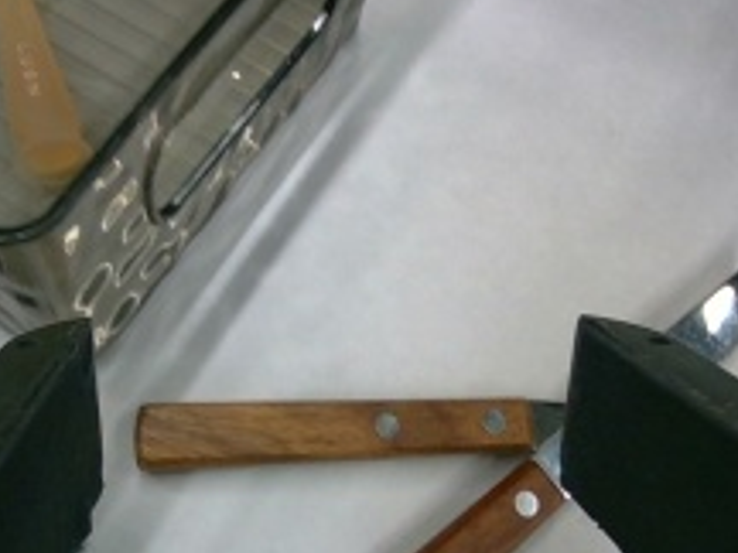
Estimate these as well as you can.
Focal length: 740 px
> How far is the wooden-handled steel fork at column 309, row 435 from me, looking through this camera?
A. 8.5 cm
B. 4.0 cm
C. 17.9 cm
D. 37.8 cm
C
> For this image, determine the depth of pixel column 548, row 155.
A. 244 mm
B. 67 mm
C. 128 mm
A
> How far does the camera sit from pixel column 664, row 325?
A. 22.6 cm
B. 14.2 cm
A
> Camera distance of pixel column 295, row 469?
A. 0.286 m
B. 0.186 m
B
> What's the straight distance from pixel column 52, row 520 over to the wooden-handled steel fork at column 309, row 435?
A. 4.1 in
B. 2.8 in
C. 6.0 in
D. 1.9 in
A
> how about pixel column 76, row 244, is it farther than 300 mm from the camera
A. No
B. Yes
A
